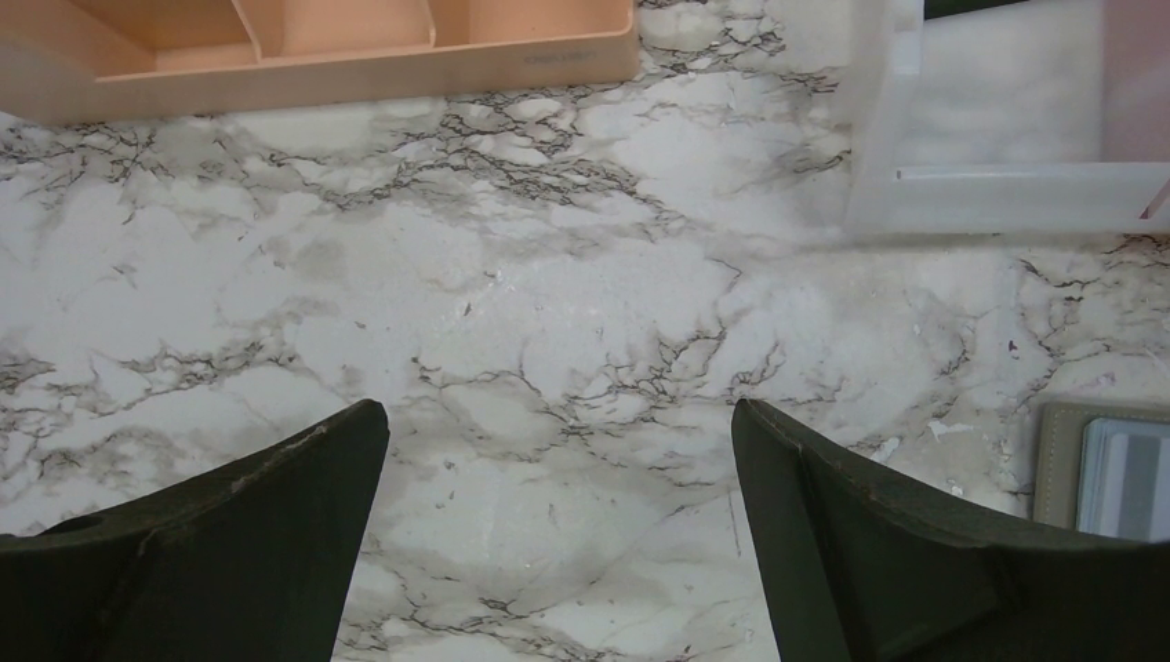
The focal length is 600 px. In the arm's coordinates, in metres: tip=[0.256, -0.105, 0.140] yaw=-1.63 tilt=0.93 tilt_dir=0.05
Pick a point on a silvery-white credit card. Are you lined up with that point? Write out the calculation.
Silvery-white credit card: pixel (1123, 504)
Where the gripper would land if it went straight down: (612, 393)
Offset right in the picture ≈ 0.201 m
Offset up in the picture ≈ -0.041 m
Picture right, in the arm's axes = (cos(yaw), sin(yaw)) = (cos(-1.63), sin(-1.63)) = (-0.059, -0.998)
Picture up, in the arm's axes = (-sin(yaw), cos(yaw)) = (0.998, -0.059)
Move = offset right × picture right + offset up × picture up = 0.201 × (-0.059, -0.998) + (-0.041) × (0.998, -0.059) = (-0.053, -0.198) m
New position = tip + move = (0.256, -0.105) + (-0.053, -0.198) = (0.203, -0.303) m
Length of the move = √((-0.053)² + (-0.198)²) = 0.205 m
Lined up (within 0.02 m)? 0.205 ≥ 0.02, so no
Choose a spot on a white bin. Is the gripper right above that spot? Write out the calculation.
White bin: pixel (1000, 102)
Where the gripper would land if it went straight down: (612, 393)
Offset right in the picture ≈ 0.168 m
Offset up in the picture ≈ 0.124 m
Picture right, in the arm's axes = (cos(yaw), sin(yaw)) = (cos(-1.63), sin(-1.63)) = (-0.059, -0.998)
Picture up, in the arm's axes = (-sin(yaw), cos(yaw)) = (0.998, -0.059)
Move = offset right × picture right + offset up × picture up = 0.168 × (-0.059, -0.998) + 0.124 × (0.998, -0.059) = (0.114, -0.175) m
New position = tip + move = (0.256, -0.105) + (0.114, -0.175) = (0.370, -0.280) m
Length of the move = √(0.114² + (-0.175)²) = 0.209 m
Lined up (within 0.02 m)? 0.209 ≥ 0.02, so no
